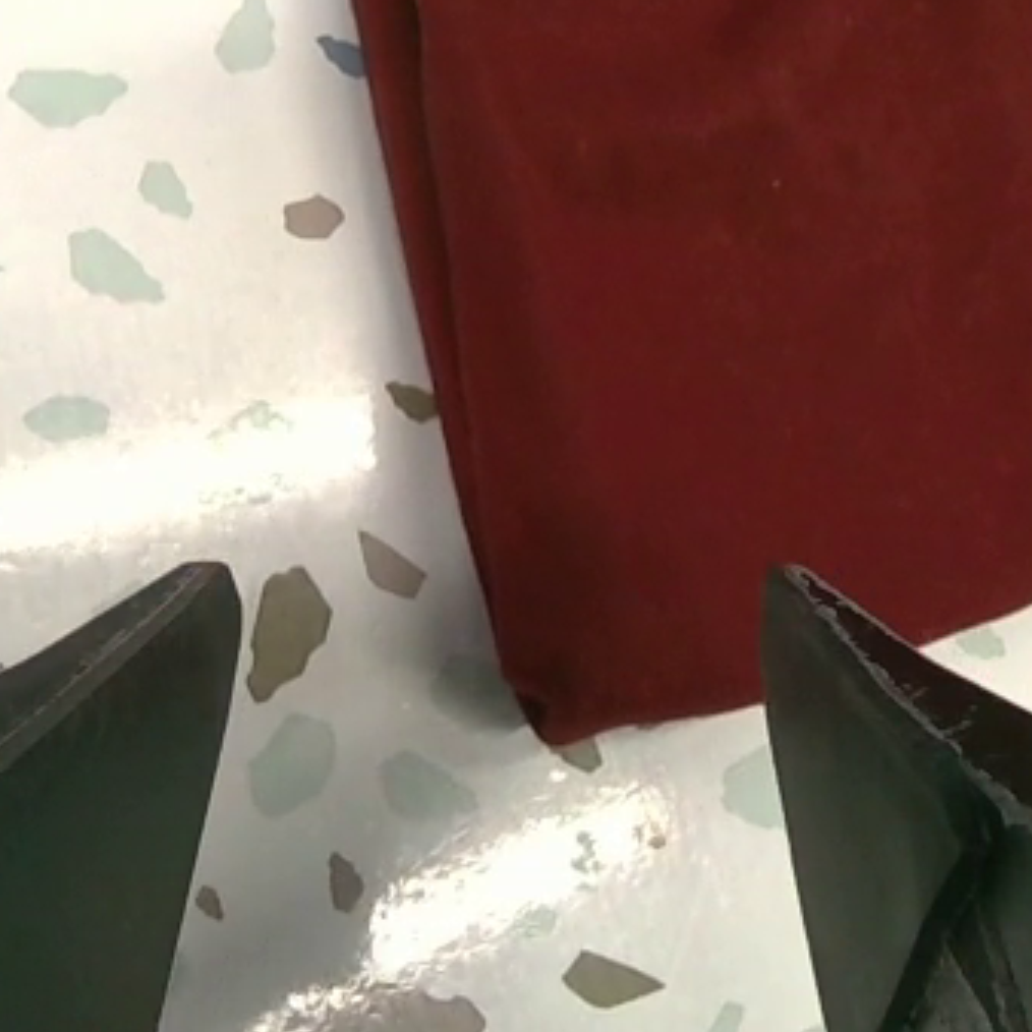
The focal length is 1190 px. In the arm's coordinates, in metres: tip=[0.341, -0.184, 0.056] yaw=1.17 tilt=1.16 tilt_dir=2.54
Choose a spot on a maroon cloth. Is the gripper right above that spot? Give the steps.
Maroon cloth: pixel (868, 215)
Where the gripper would land: (377, 621)
Offset right in the image: about 0.099 m
Offset up in the image: about 0.087 m
Image right, in the arm's axes = (cos(yaw), sin(yaw)) = (cos(1.17), sin(1.17)) = (0.390, 0.921)
Image up, in the arm's axes = (-sin(yaw), cos(yaw)) = (-0.921, 0.390)
Move = offset right * image right + offset up * image up = 0.099 * (0.390, 0.921) + 0.087 * (-0.921, 0.390) = (-0.042, 0.125) m
Target = tip + move = (0.341, -0.184) + (-0.042, 0.125) = (0.299, -0.059) m
Distance to move = sqrt((-0.042)^2 + 0.125^2) = 0.132 m
Lined up (within 0.02 m)? 0.132 >= 0.02, so no
